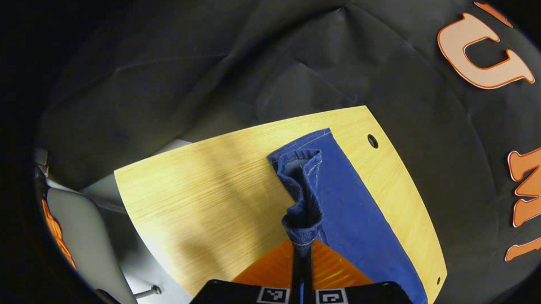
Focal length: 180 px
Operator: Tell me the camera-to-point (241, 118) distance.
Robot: It's 39.8 in away.
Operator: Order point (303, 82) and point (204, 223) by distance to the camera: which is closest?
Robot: Point (204, 223) is closer to the camera.
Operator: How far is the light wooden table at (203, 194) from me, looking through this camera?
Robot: About 9.6 in.
